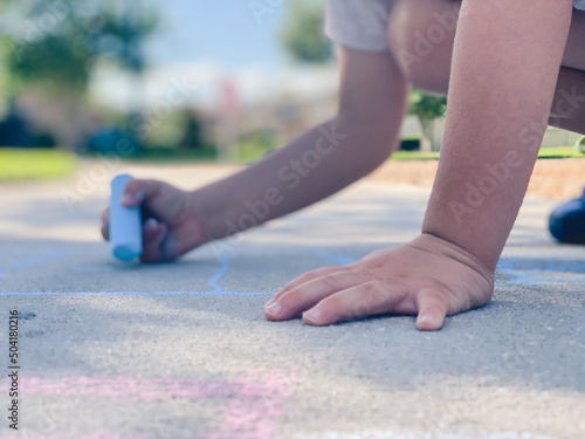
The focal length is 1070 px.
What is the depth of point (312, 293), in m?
0.874
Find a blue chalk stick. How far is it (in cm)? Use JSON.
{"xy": [124, 224], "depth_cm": 119.1}
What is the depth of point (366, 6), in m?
1.225
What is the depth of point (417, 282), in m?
0.871
